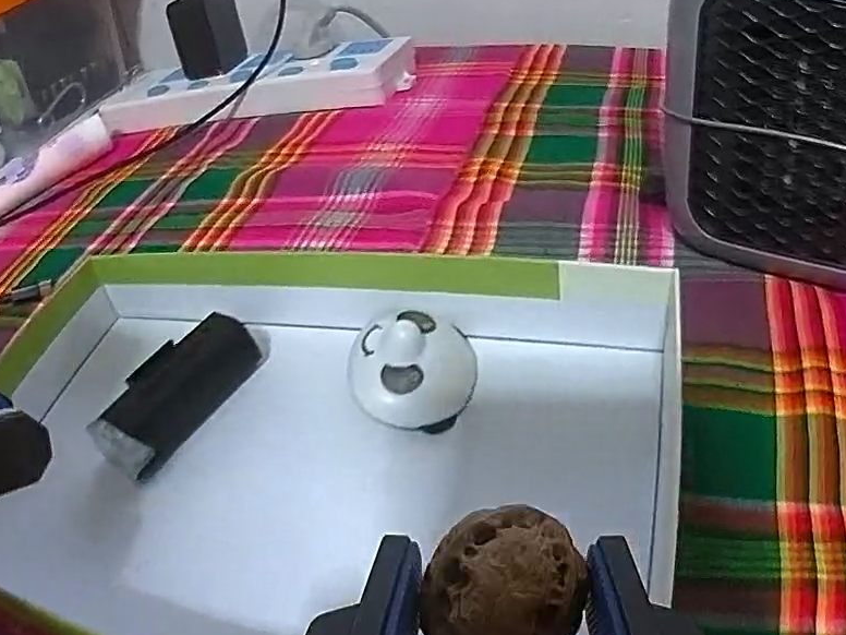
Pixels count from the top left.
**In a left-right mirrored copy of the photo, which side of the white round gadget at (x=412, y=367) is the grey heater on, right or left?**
Left

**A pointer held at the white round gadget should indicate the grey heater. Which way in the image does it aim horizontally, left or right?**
Right

